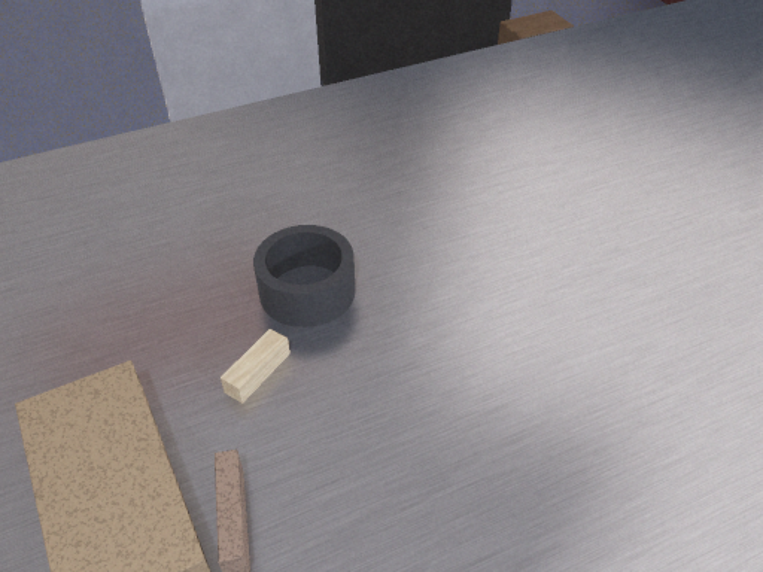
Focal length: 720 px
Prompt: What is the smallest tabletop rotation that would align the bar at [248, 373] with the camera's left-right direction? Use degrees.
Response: 57

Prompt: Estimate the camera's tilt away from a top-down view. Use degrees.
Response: 44

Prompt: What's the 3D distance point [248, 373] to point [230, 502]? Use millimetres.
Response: 133

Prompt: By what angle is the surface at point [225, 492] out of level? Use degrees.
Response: 0

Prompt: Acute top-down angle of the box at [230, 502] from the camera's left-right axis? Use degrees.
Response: 79

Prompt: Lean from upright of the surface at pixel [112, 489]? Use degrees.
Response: 90

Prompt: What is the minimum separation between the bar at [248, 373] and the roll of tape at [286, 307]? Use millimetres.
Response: 27

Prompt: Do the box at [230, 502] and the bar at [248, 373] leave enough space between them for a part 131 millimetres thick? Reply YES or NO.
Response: NO.

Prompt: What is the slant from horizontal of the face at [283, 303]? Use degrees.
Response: 90

